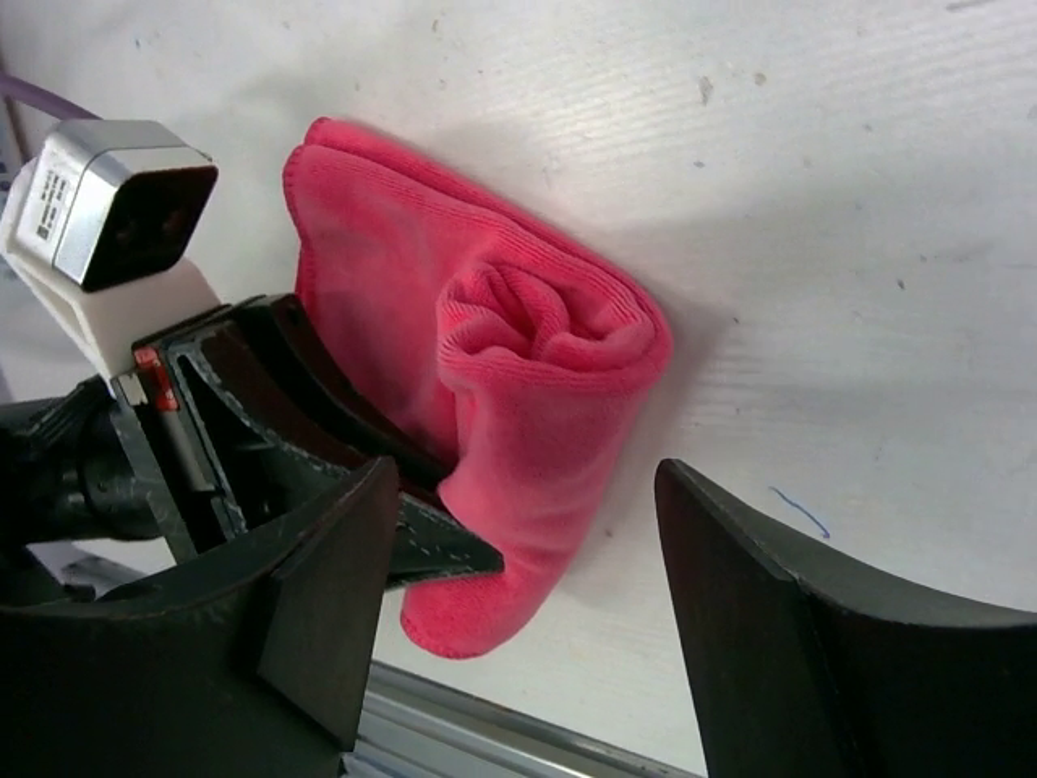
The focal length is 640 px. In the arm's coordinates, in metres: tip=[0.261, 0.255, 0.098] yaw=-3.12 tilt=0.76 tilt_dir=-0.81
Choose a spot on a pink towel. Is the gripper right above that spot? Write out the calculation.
Pink towel: at (491, 333)
Going straight down, the gripper lands at: (629, 405)
Error right in the image: about -0.043 m
Error up in the image: about 0.019 m
Image right, in the arm's axes = (cos(yaw), sin(yaw)) = (cos(-3.12), sin(-3.12)) = (-1.000, -0.022)
Image up, in the arm's axes = (-sin(yaw), cos(yaw)) = (0.022, -1.000)
Move = error right * image right + error up * image up = -0.043 * (-1.000, -0.022) + 0.019 * (0.022, -1.000) = (0.043, -0.018) m
Target = tip + move = (0.261, 0.255) + (0.043, -0.018) = (0.304, 0.237) m
Distance to move = sqrt(0.043^2 + (-0.018)^2) = 0.047 m
Lined up (within 0.02 m)? 0.047 >= 0.02, so no
